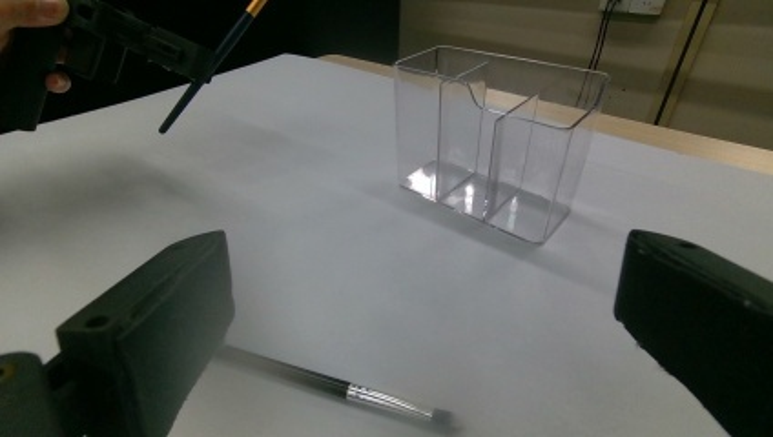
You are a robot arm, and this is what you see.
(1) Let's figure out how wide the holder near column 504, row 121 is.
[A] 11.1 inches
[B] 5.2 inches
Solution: B
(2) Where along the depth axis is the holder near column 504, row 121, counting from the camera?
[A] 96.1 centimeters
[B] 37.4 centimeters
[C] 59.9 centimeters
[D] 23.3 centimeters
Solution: D
